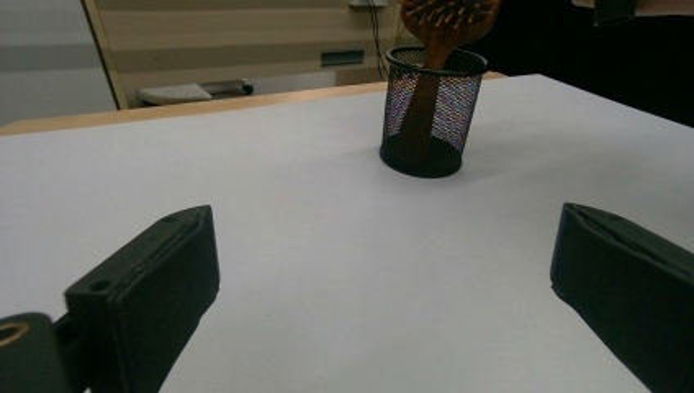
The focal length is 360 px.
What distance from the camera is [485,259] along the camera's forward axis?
0.247 meters

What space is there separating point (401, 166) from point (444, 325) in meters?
0.167

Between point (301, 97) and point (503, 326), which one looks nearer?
point (503, 326)

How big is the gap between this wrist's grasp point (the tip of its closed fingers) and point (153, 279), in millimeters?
68

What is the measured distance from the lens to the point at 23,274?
0.213m

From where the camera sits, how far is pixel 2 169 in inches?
11.88

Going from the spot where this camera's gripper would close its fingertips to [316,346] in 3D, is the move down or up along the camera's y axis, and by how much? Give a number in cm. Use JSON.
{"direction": "down", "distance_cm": 7.1}

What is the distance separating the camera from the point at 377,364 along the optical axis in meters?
0.180

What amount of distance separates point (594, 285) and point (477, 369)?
0.126 meters

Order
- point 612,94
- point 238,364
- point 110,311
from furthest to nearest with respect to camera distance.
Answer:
point 612,94 > point 238,364 > point 110,311

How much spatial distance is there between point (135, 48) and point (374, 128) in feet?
3.859

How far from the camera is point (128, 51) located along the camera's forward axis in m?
1.203

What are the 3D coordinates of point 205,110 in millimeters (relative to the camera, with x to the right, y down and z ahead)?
(-186, -113, 464)

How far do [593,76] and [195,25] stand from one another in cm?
129.2

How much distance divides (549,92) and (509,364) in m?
0.524

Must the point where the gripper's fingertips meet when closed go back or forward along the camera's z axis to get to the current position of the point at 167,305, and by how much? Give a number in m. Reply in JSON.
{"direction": "back", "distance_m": 0.047}

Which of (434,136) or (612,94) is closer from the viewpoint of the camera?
(434,136)

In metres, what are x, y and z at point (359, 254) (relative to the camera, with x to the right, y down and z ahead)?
(0.008, 0.040, 0.244)

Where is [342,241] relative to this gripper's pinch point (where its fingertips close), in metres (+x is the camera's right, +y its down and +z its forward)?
(-0.013, 0.025, 0.140)

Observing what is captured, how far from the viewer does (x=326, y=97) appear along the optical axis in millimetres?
536

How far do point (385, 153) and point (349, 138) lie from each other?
0.200 ft

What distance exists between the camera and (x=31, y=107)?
1.123 metres

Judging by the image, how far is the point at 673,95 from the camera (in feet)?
2.726

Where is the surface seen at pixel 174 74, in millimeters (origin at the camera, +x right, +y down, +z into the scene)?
(-644, -454, 1315)

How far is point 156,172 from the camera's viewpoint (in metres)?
0.314

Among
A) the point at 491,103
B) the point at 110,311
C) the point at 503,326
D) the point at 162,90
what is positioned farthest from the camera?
the point at 162,90
